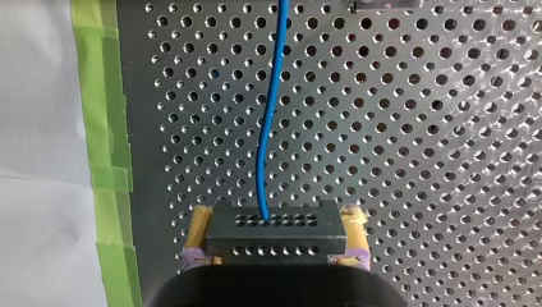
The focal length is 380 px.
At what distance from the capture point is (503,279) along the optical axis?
1.162ft

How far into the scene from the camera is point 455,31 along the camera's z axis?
0.269 meters

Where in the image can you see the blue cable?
(269, 128)

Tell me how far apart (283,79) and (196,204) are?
0.487 feet

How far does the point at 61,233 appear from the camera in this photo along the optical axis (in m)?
0.394

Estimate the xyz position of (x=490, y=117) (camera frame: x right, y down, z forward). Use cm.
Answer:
(16.2, -3.5, 28.8)

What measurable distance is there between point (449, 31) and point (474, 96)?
2.04 inches

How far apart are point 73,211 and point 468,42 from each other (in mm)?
374

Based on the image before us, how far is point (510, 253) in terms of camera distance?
13.48 inches

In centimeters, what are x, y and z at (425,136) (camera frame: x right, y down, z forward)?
(12.3, -2.3, 31.0)

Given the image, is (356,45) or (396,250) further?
(396,250)

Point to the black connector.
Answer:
(275, 221)

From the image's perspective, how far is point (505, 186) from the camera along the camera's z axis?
31.6 cm

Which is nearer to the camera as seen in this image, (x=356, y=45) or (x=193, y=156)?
(x=356, y=45)

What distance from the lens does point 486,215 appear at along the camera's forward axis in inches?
13.02

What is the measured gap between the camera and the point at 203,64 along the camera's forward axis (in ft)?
1.004

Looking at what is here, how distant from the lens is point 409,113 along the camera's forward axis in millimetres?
303

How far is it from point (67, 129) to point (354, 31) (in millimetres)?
262
